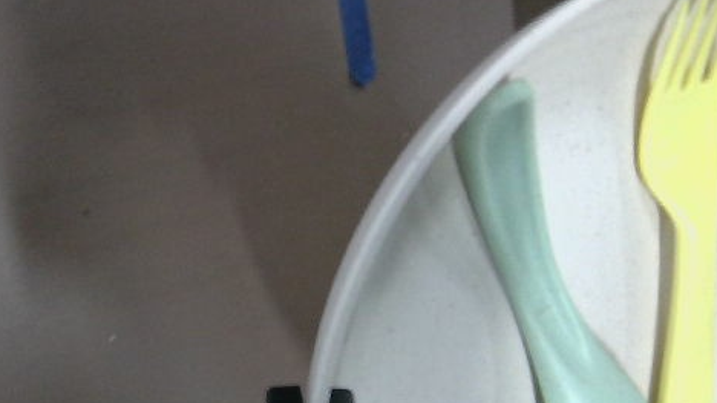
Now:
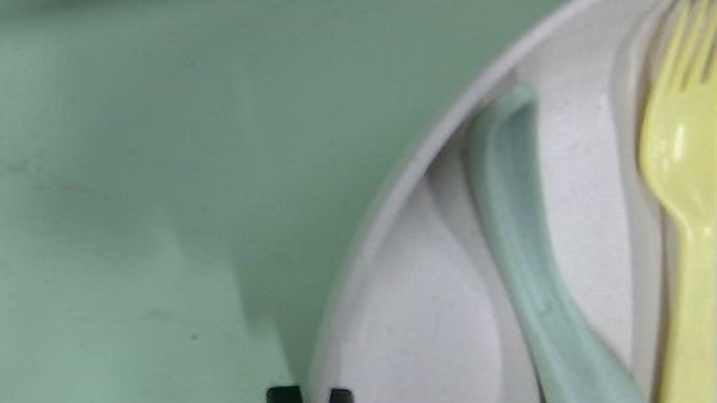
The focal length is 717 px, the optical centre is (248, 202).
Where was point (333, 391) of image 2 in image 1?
on the gripper
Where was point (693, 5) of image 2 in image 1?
moved
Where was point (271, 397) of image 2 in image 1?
on the gripper
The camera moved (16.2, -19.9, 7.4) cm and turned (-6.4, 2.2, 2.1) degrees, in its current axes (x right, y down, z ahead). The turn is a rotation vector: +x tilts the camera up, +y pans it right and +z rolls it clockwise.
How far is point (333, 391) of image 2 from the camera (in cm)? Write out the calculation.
Same point in image 1: it moves with the camera, so can't triangulate
Depth by eye ≈ 14.5 cm
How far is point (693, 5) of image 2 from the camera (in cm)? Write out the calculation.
Same point in image 1: it moved, so can't triangulate
Depth by eye ≈ 17.7 cm
